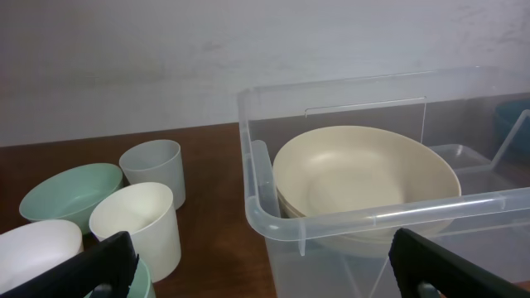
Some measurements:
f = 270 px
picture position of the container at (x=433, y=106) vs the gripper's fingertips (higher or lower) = higher
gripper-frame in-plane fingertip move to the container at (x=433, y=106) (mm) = right: 263 / down: 51
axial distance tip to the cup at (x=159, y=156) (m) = 0.261
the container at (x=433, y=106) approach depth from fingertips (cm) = 33.6
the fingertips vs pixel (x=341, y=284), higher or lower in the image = higher
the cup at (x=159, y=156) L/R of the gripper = left
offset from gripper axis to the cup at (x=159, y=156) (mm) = left: 149 / down: 102
